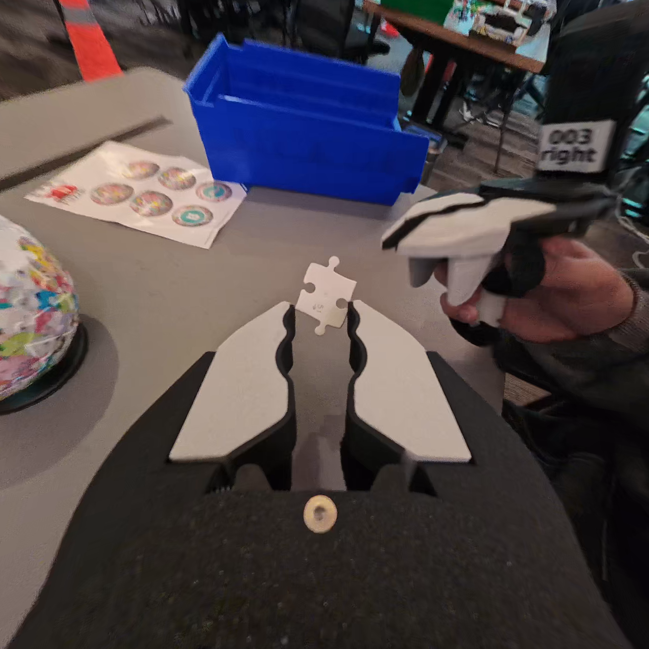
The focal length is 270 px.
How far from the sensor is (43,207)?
303 mm

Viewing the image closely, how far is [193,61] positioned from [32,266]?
3.124 metres

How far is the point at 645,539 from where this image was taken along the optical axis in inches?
8.65

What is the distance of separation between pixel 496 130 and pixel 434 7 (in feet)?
6.669

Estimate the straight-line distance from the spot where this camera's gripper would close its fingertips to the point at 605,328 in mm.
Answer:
210

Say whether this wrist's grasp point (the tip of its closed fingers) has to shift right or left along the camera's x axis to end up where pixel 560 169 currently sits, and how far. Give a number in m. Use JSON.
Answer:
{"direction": "right", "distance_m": 0.166}

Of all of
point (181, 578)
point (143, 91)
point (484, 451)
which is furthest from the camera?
point (143, 91)

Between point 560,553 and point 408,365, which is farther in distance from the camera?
point 408,365

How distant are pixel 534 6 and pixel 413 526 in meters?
2.108

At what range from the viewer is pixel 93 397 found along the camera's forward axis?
21.1cm

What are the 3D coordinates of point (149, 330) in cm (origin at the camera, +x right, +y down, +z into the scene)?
(-15.9, 0.6, 24.7)

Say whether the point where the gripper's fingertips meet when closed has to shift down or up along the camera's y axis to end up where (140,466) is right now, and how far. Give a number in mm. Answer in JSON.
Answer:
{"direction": "down", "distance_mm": 41}

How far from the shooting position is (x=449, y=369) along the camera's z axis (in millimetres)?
86

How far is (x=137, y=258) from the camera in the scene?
0.944 ft

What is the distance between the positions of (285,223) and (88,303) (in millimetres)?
226

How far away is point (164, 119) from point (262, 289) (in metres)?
0.384

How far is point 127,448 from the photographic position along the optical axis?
64mm

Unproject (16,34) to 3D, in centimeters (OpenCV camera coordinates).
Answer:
(-220.5, -207.4, 194.6)

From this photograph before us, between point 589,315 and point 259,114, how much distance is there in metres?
0.363

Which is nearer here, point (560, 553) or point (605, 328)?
point (560, 553)

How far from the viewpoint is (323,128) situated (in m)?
0.316

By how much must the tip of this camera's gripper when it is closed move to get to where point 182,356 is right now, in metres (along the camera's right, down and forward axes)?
(-0.124, 0.037, 0.096)

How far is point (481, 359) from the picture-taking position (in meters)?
0.290

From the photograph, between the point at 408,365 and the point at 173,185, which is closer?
the point at 408,365

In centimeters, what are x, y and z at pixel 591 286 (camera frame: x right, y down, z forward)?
(17.7, -2.5, 18.0)

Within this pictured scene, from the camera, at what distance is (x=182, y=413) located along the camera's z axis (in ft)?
0.235

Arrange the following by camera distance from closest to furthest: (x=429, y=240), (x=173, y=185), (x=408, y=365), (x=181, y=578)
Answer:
(x=181, y=578) < (x=408, y=365) < (x=429, y=240) < (x=173, y=185)
